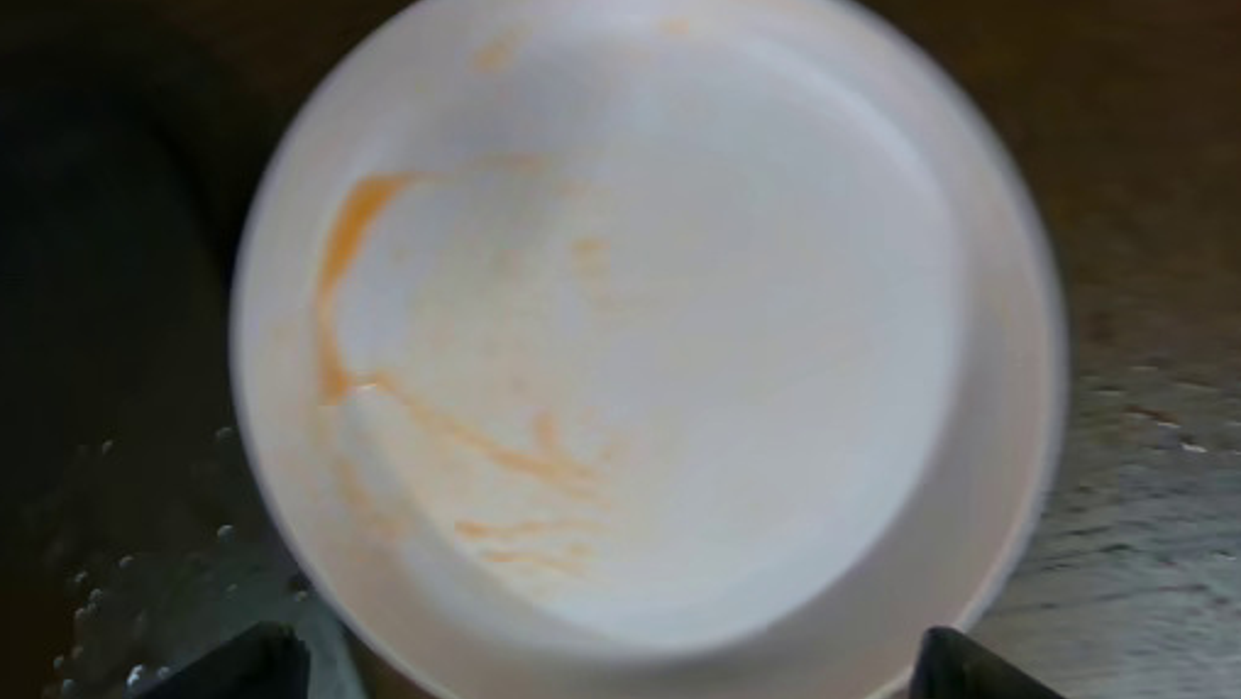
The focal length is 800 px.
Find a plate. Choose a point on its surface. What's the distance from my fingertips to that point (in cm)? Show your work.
Where the fingertips would meet: pixel (602, 664), depth ≈ 9.5 cm
Plate: pixel (646, 326), depth ≈ 20.2 cm
Ahead = object depth − fingertip depth = 20.2 − 9.5 = 10.7 cm
Right of the fingertips ≈ 1.1 cm
Down from the fingertips ≈ -4.7 cm
Total distance = √(ahead² + right² + down²) = √(10.7² + 1.1² + (-4.7)²) = 11.7 cm
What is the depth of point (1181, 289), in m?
0.181
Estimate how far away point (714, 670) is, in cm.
21.8
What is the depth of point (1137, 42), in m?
0.171
